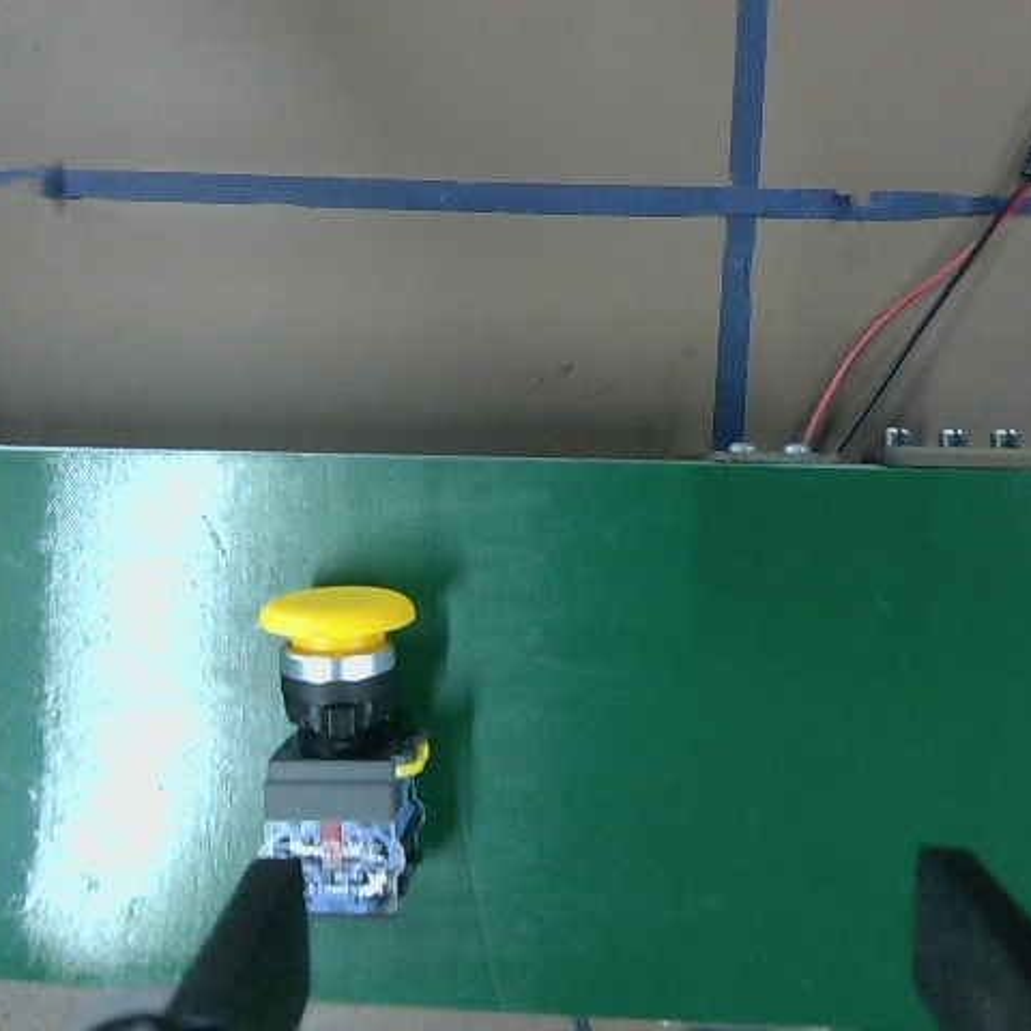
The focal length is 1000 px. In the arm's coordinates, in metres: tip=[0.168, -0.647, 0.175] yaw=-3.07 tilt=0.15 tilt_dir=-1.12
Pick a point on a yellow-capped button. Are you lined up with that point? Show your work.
Yellow-capped button: pixel (327, 621)
Going straight down, the gripper lands at: (599, 737)
Offset right in the picture ≈ -0.068 m
Offset up in the picture ≈ 0.035 m
Picture right, in the arm's axes = (cos(yaw), sin(yaw)) = (cos(-3.07), sin(-3.07)) = (-0.997, -0.072)
Picture up, in the arm's axes = (-sin(yaw), cos(yaw)) = (0.072, -0.997)
Move = offset right * picture right + offset up * picture up = -0.068 * (-0.997, -0.072) + 0.035 * (0.072, -0.997) = (0.070, -0.030) m
Target = tip + move = (0.168, -0.647) + (0.070, -0.030) = (0.238, -0.677) m
Length of the move = sqrt(0.070^2 + (-0.030)^2) = 0.076 m
Lined up (within 0.02 m)? 0.076 >= 0.02, so no
